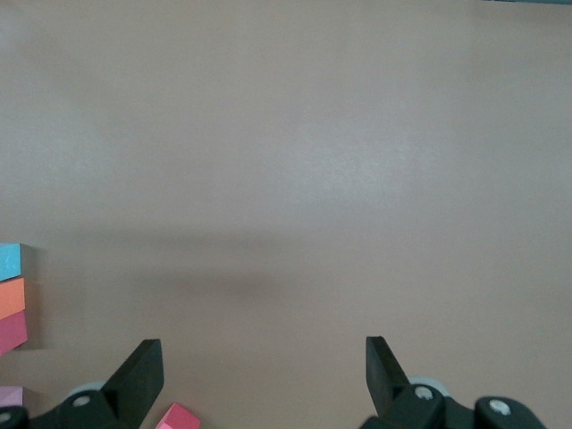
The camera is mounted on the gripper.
* **pixel (280, 108) z distance from camera:** 0.608 m
* **pixel (209, 271) depth (from camera):** 0.627 m
* **lens-to-pixel (268, 281) distance:** 0.627 m
* **est. distance pixel (399, 336) to pixel (209, 271):** 0.368 m
* **direct distance pixel (452, 63)–pixel (505, 51):** 0.094 m
* **pixel (390, 147)–pixel (268, 281) distance:** 0.323 m
* **measured depth of pixel (399, 336):** 0.631 m
